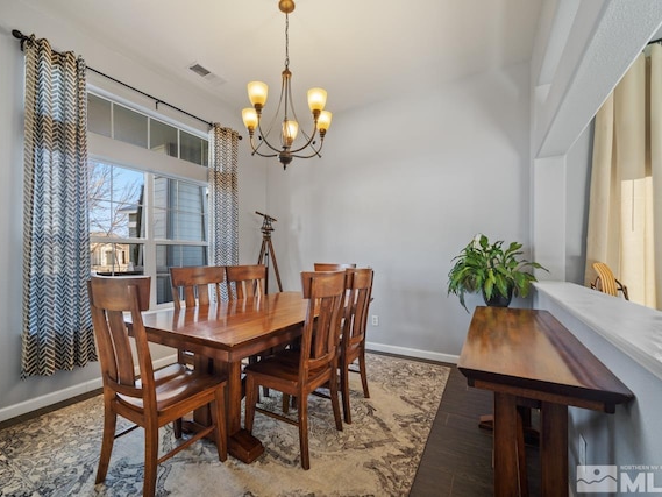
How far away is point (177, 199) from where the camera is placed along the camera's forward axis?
11.1 ft

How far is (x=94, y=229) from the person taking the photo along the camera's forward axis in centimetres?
261

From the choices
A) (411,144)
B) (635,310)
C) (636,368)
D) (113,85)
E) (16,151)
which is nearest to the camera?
(636,368)

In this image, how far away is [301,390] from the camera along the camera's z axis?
1637 mm

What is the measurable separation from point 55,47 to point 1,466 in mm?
2861

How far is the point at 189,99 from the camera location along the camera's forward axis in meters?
3.36

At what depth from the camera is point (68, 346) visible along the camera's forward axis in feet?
7.30

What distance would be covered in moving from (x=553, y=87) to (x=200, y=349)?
262 centimetres

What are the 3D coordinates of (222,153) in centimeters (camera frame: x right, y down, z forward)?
(-132, -116, 362)

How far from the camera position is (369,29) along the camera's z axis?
254cm

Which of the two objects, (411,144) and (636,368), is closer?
(636,368)

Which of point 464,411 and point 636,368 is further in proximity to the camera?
point 464,411

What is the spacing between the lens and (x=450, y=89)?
3358 mm

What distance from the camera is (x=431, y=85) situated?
341 centimetres

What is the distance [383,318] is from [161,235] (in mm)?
2681

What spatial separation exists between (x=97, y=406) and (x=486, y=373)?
2.64m

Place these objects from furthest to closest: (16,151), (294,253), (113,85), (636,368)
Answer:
1. (294,253)
2. (113,85)
3. (16,151)
4. (636,368)

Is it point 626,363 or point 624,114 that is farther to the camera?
point 624,114

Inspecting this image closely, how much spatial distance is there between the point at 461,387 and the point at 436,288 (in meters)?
1.06

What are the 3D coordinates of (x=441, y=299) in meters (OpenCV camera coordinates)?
(1.20, 0.56, 3.36)

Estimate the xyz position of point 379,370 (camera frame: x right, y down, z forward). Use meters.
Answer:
(0.47, 1.20, 3.00)

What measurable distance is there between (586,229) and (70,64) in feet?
15.3

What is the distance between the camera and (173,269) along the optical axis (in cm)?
220
